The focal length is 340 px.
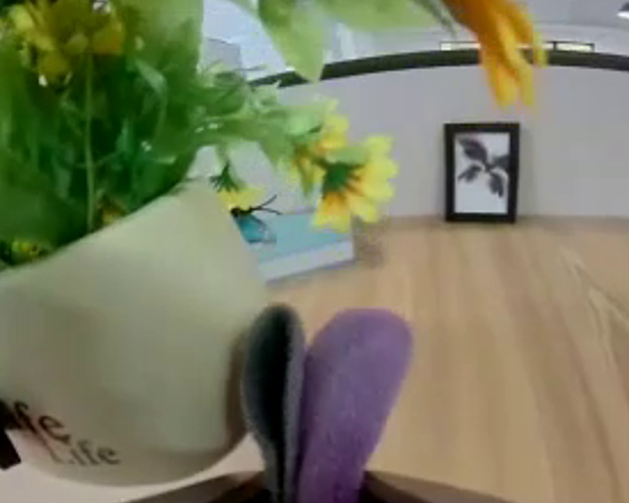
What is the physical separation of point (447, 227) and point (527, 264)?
0.15 metres

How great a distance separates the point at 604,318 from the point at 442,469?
0.24 m

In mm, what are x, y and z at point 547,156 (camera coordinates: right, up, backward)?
(360, 156, -475)

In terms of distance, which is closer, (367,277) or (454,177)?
(367,277)

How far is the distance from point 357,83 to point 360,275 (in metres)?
0.30

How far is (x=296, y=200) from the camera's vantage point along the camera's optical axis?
0.62m

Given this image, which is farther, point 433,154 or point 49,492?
point 433,154

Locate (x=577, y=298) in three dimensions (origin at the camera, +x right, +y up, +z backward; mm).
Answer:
(282, -43, -314)

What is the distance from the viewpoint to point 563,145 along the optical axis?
46.0cm

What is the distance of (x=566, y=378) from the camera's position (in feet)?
0.75

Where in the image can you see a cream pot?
(94, 337)

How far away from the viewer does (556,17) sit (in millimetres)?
4377

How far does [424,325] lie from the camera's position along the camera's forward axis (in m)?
0.32

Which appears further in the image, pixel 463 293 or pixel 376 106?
pixel 376 106

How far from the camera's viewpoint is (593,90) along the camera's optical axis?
0.41m

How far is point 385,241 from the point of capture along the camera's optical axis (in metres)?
0.51

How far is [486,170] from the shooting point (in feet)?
1.63

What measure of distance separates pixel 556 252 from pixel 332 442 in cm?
45.4
